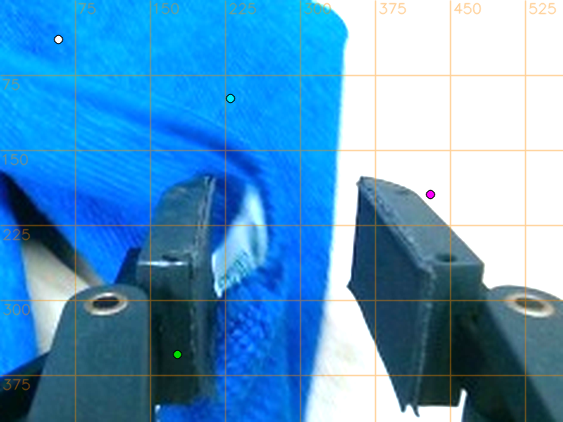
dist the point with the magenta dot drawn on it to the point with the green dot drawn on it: 9.6 centimeters.
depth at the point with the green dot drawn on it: 7.3 centimeters.
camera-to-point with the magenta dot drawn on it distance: 14.7 centimeters.
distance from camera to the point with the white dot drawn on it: 14.5 centimeters.
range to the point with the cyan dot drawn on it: 13.2 centimeters.
